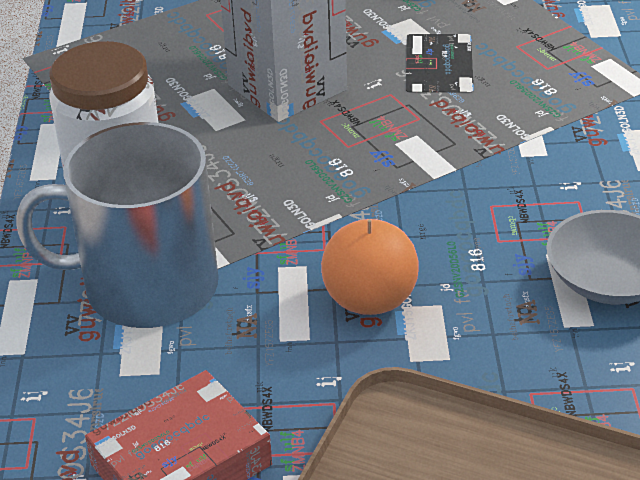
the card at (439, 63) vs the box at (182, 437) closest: the box
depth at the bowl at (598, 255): 0.94 m
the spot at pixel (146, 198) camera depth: 0.94 m
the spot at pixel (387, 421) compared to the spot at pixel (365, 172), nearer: the spot at pixel (387, 421)
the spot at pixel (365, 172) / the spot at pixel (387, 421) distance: 0.25 m
